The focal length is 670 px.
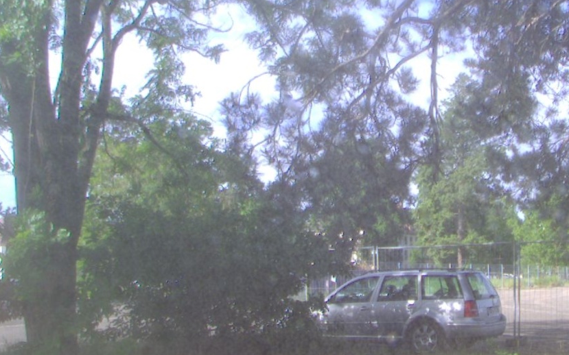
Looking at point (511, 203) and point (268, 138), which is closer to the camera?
point (268, 138)

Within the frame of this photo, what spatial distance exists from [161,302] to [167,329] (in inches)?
19.8

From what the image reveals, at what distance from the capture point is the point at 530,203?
11982 mm

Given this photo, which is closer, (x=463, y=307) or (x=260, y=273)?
(x=260, y=273)

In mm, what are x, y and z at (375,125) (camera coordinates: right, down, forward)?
(1228, -662, 9147)

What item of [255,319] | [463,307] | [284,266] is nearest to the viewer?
[284,266]

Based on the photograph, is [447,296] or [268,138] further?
[447,296]

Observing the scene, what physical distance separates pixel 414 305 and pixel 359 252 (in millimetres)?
2323

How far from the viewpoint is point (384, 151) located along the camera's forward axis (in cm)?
926

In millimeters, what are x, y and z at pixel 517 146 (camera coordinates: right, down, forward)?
(4066, -545, 11566)

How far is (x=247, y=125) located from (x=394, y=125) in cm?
187

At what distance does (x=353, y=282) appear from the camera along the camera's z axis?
12.0m

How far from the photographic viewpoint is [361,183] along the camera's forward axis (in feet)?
32.6

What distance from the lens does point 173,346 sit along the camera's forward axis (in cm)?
926

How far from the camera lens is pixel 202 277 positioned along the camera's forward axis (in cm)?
880

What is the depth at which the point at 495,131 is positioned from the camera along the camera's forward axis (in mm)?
11591

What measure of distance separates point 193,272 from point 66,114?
2265mm

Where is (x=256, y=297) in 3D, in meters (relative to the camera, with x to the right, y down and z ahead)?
(-0.39, 1.63, 9.49)

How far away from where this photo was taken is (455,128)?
11.2 metres

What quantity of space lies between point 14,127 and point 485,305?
286 inches

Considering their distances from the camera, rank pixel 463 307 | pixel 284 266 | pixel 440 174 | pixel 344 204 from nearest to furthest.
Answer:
pixel 284 266
pixel 344 204
pixel 440 174
pixel 463 307

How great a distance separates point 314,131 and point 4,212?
16.3 ft

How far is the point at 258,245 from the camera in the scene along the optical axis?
356 inches
